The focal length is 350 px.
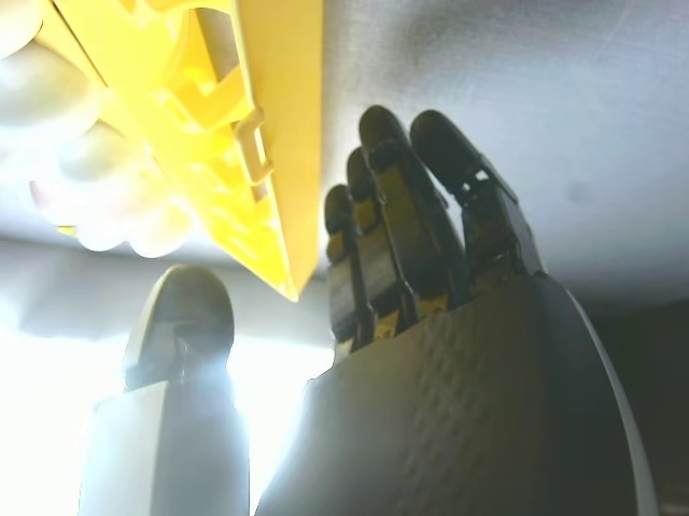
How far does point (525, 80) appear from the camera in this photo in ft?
0.539

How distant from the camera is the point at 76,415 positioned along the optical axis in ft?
1.427

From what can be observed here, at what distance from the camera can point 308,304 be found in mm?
493

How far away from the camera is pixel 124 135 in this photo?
18.6 cm

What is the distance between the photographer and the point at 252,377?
0.457m

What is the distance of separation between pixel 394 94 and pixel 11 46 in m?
0.154

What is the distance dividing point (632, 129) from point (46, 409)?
64.4cm

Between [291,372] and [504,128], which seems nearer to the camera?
[504,128]

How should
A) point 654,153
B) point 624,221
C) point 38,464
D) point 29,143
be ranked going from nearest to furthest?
point 29,143 → point 654,153 → point 624,221 → point 38,464

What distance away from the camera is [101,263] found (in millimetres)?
475

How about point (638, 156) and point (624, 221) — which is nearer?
point (638, 156)

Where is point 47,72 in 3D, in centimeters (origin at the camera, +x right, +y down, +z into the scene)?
(-13.0, -8.2, 13.9)

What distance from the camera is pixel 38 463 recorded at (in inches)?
16.72

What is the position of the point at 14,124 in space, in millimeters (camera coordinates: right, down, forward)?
(-146, -62, 141)

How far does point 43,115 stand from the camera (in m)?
0.144

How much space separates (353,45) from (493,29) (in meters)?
0.059

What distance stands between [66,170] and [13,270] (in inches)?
16.85

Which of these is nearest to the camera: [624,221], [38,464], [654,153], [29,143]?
[29,143]

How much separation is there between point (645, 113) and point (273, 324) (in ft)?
1.409

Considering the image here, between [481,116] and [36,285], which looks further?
[36,285]

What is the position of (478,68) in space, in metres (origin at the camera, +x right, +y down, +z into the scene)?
(0.050, -0.094, 0.161)

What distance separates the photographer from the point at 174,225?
0.269m

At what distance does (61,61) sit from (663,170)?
32.0 centimetres
